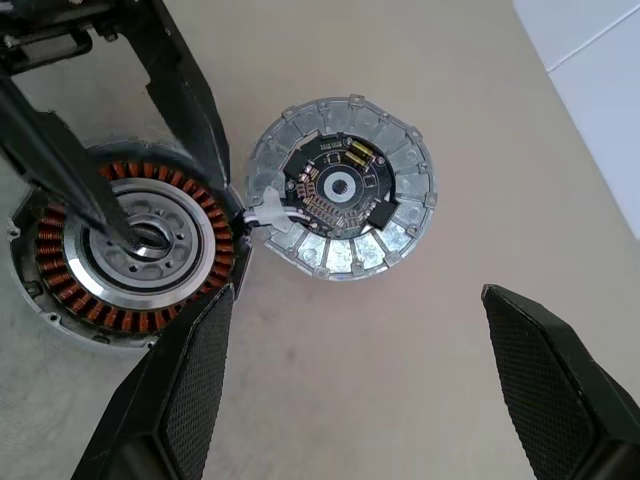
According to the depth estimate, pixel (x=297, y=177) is nineteen centimetres from the camera.
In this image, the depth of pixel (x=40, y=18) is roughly twelve centimetres.
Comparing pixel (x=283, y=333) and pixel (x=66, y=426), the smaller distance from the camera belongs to pixel (x=66, y=426).
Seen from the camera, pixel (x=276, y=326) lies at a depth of twenty centimetres.
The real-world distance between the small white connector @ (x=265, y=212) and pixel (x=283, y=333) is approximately seven centimetres.
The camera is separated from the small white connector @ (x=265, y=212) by eighteen centimetres.
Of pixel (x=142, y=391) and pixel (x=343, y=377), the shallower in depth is pixel (x=142, y=391).
